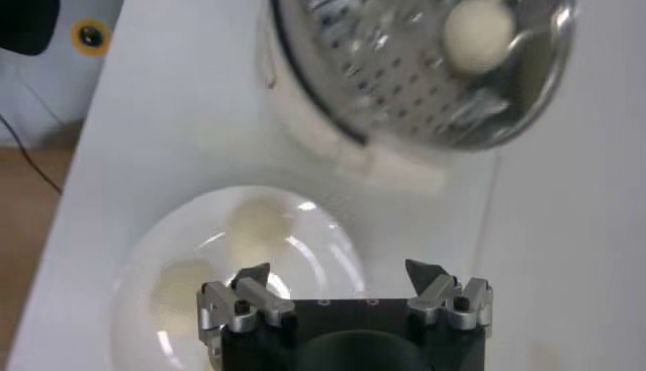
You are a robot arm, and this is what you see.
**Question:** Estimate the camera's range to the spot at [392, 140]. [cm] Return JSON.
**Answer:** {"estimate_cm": 27.8}

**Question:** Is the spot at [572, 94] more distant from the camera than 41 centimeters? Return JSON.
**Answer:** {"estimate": true}

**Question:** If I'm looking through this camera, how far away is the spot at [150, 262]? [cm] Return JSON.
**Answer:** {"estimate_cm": 37.4}

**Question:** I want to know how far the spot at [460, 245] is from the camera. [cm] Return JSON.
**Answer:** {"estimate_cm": 54.1}

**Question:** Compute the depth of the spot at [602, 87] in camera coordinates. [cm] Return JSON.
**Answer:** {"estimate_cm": 64.8}

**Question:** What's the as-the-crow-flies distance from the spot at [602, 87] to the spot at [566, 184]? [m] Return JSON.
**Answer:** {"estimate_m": 0.316}

